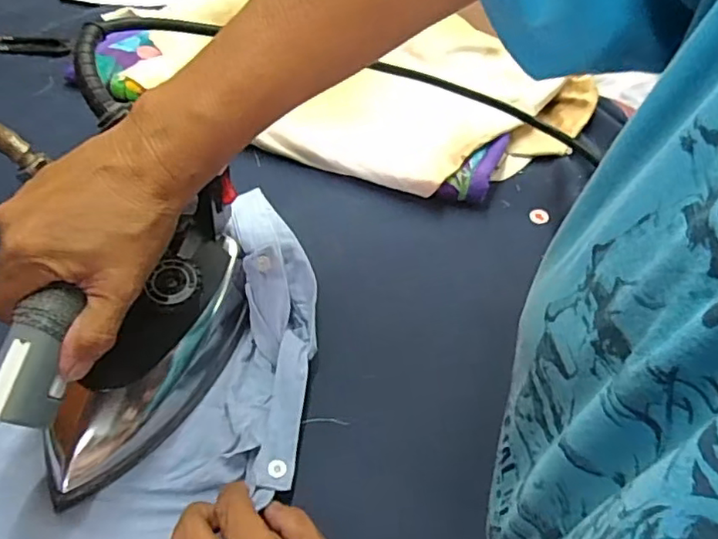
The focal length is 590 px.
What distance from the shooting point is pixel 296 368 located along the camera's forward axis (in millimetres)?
371

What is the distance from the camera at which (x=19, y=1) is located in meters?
0.621

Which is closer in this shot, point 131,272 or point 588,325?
point 588,325

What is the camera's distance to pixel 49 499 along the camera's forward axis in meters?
0.332

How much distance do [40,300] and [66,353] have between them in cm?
2.7

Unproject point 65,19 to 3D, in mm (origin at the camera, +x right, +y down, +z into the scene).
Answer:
(-303, -257, 600)

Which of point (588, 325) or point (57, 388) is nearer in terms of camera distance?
point (588, 325)

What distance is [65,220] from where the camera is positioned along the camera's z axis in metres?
0.262

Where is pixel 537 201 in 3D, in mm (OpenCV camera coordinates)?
(154, -58, 508)

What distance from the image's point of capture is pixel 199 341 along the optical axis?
39.0 cm

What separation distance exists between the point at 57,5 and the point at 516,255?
0.540 metres

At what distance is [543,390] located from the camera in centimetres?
25.9

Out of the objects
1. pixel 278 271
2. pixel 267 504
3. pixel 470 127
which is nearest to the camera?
pixel 267 504

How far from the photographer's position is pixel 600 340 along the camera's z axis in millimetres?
213

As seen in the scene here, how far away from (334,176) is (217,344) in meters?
0.188

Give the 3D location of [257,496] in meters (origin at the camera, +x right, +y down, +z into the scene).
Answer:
(-0.059, 0.130, 0.336)

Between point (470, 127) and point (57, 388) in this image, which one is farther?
point (470, 127)

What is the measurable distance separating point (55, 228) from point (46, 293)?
1.21 inches

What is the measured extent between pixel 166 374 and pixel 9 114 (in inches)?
12.05

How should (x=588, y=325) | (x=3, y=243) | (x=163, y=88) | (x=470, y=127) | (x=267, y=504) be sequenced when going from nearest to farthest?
(x=588, y=325), (x=3, y=243), (x=163, y=88), (x=267, y=504), (x=470, y=127)

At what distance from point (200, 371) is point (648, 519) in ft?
0.958

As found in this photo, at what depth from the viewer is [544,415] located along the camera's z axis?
261 mm

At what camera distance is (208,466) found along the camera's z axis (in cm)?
34.6
